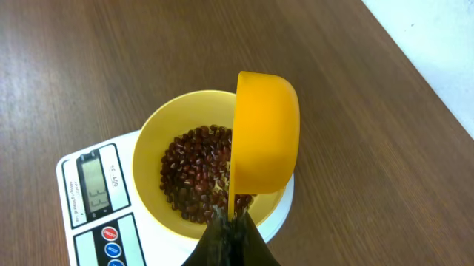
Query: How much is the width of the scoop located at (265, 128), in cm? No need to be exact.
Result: That'd be about 3 cm.
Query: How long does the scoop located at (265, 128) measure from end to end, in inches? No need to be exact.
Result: I'd put the scoop located at (265, 128) at 2 in.
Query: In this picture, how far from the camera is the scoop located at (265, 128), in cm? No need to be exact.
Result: The scoop located at (265, 128) sits about 11 cm away.
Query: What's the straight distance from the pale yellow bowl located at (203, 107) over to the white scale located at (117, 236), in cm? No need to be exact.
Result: approx 14 cm
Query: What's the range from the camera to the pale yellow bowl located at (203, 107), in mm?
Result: 218 mm.
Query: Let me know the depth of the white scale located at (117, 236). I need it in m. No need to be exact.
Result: That's 0.21 m.
